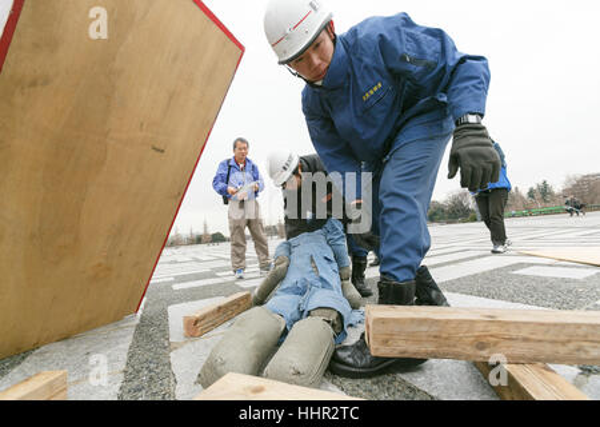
1. need distance the black boot at <360, 350> to the rescue dummy at <292, 314>
a) 7 centimeters b) 4 centimeters c) 29 centimeters d) 15 centimeters
c
2. What is the depth value of the rescue dummy at <292, 314>?
a) 55 centimeters b) 492 centimeters c) 115 centimeters d) 237 centimeters
c
3. Tell me if the black boot at <360, 350> is farther away than the wooden plank at <263, 390>.
a) Yes b) No
a
4. I wonder if the black glove at <474, 156> is further away from the camera than the surface at <326, 58>.
a) Yes b) No
b
5. Distance from the wooden plank at <263, 390> to the black glove at <474, 156>?
a) 89 centimeters b) 57 centimeters
a
6. Estimate the camera's range to the surface at <402, 108>.
a) 128 centimeters b) 368 centimeters c) 75 centimeters d) 217 centimeters
a
7. If I drew a straight line from the surface at <63, 71> to the surface at <402, 108>, how long would it be?
a) 223 centimeters b) 107 centimeters
b
